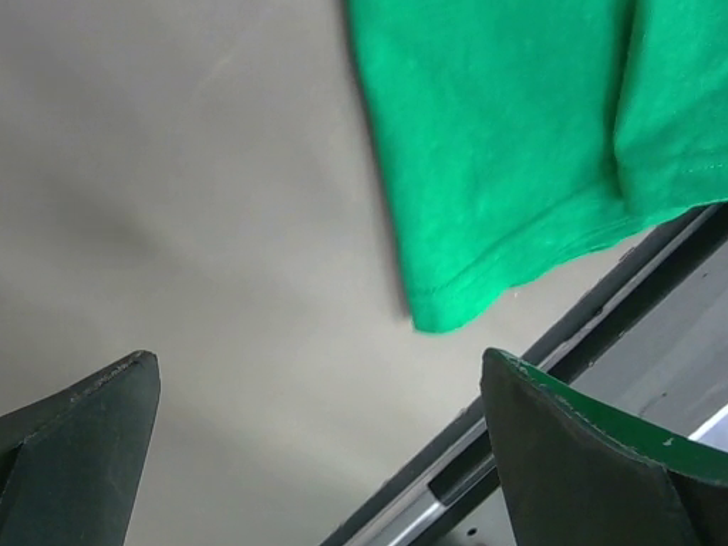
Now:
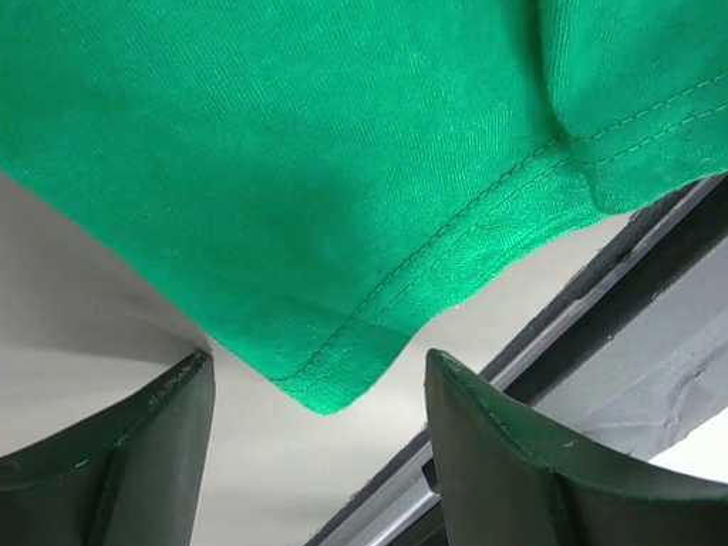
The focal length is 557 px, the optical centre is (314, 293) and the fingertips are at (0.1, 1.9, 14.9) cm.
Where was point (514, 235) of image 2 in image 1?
[568, 237]
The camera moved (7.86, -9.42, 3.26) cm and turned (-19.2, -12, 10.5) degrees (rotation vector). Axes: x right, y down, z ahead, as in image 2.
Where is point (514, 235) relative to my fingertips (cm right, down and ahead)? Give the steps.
Match in image 1: (568, 237)
Lens distortion: small
Corrected for the turn = (568, 237) rotated by (19.2, 12, -10.5) degrees = (732, -63)
Shift in y = -63 - 235 = -298 px
Pixels from centre = -63 - 293 = -356 px
Depth = (focal length * move down - pixels from centre * move ahead) / shift = (557 * (-9.42) - (-356) * 3.26) / (-298) = (-5246.94 - (-1160.56)) / (-298) = -4086.38 / (-298) = 13.7 cm
Right of the camera = (x - centre x) * depth / focal length = (514 - 314) * 13.7 / 557 = 4.9 cm
Down from the camera = (y - centre y) * depth / focal length = (235 - 293) * 13.7 / 557 = -1.4 cm
From the fingertips = (right, down, depth) - fingertips = (4.9, -1.4, 13.7) - (0.1, 1.9, 14.9) = (4.8, -3.3, -1.2) cm
Between the fingers? no
